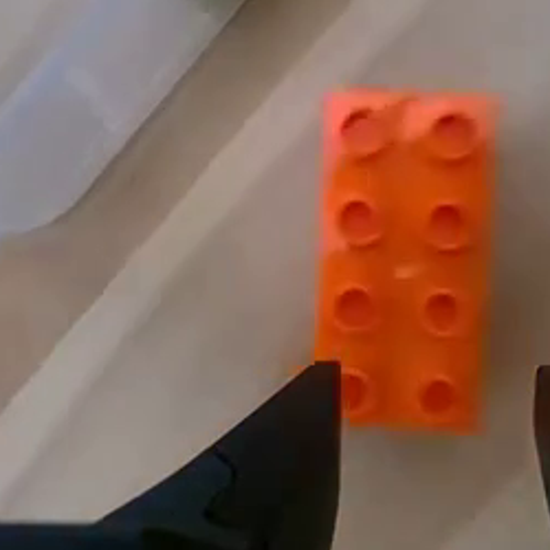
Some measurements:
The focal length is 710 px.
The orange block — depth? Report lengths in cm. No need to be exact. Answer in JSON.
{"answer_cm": 13}
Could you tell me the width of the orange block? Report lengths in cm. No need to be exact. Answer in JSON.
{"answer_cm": 3}
